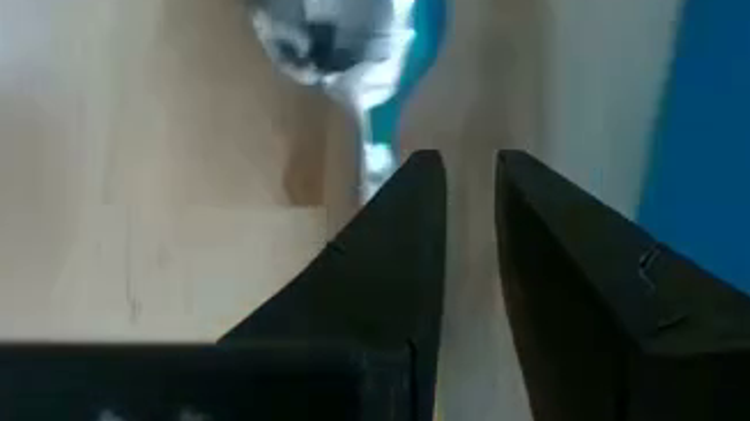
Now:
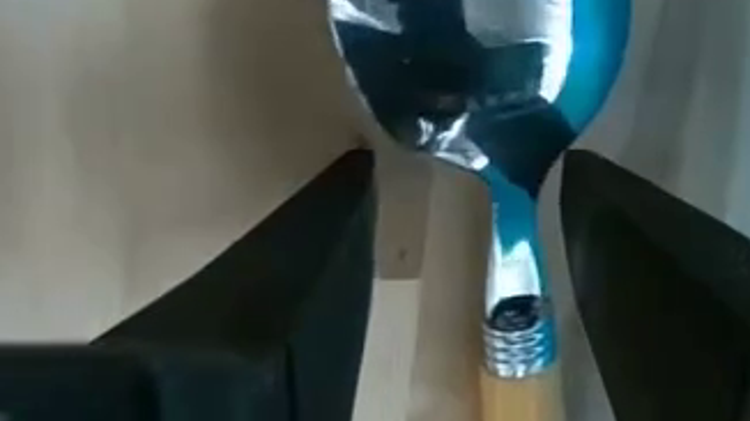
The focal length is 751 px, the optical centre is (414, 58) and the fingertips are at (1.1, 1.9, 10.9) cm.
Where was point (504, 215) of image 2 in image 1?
[377, 127]
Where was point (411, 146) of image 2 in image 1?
[309, 91]
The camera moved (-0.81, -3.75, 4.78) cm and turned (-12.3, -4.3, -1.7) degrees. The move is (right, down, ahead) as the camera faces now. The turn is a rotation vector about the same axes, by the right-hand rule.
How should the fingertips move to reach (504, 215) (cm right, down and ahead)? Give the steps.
Match in image 1: (377, 127)
Lens distortion: small
Without the rotation = (377, 127) rotated by (12.3, 4.3, 1.7) degrees = (434, -35)
Parallax in y = -35 − 215 = -250 px
Pixels from centre = -35 − 58 = -93 px
Depth = (focal length × move down − pixels from centre × move ahead) / parallax = (751 × (-3.75) − (-93) × 4.78) / (-250) = (-2816.25 − (-444.54)) / (-250) = -2371.71 / (-250) = 9.5 cm
Right of the camera = (x − centre x) × depth / focal length = (504 − 414) × 9.5 / 751 = 1.1 cm
Down from the camera = (y − centre y) × depth / focal length = (215 − 58) × 9.5 / 751 = 2.0 cm
Offset = (right, down, depth) − fingertips = (1.1, 2.0, 9.5) − (1.1, 1.9, 10.9) = (0.0, 0.1, -1.4) cm
Between the fingers? yes
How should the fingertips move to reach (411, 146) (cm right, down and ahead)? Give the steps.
Match in image 1: (309, 91)
Lens distortion: small
Without the rotation = (309, 91) rotated by (12.3, 4.3, 1.7) degrees = (367, -74)
Parallax in y = -74 − 146 = -220 px
Pixels from centre = -74 − 58 = -132 px
Depth = (focal length × move down − pixels from centre × move ahead) / parallax = (751 × (-3.75) − (-132) × 4.78) / (-220) = (-2816.25 − (-630.96)) / (-220) = -2185.29 / (-220) = 9.9 cm
Right of the camera = (x − centre x) × depth / focal length = (411 − 414) × 9.9 / 751 = 0.0 cm
Down from the camera = (y − centre y) × depth / focal length = (146 − 58) × 9.9 / 751 = 1.2 cm
Offset = (right, down, depth) − fingertips = (0.0, 1.2, 9.9) − (1.1, 1.9, 10.9) = (-1.1, -0.7, -1.0) cm
Between the fingers? yes
